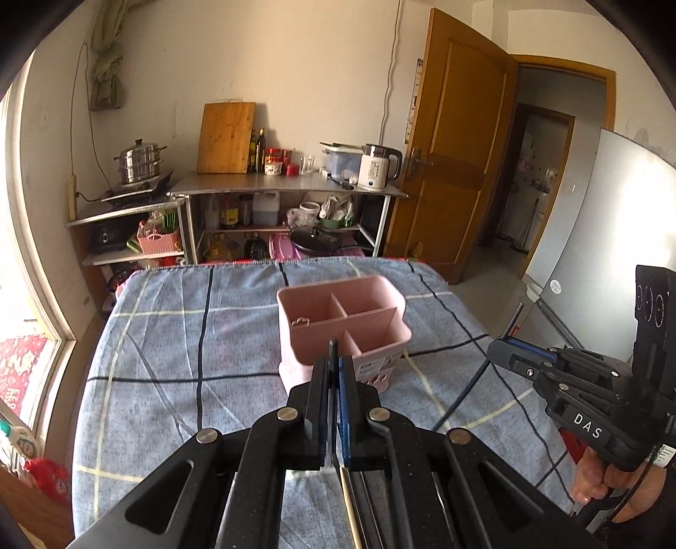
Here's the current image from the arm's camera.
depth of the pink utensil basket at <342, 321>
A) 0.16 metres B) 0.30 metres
B) 0.30 metres

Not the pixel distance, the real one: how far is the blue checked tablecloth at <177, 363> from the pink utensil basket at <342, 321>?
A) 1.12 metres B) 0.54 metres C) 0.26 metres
C) 0.26 metres

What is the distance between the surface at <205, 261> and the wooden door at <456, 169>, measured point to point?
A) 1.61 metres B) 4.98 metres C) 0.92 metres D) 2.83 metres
A) 1.61 metres

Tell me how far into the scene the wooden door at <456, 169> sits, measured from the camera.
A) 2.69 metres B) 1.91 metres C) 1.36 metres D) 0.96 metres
C) 1.36 metres

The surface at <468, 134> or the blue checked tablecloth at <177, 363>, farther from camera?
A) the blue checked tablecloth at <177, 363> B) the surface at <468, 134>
B) the surface at <468, 134>

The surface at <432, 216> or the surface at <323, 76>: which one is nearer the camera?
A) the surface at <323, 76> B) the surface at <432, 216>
A) the surface at <323, 76>

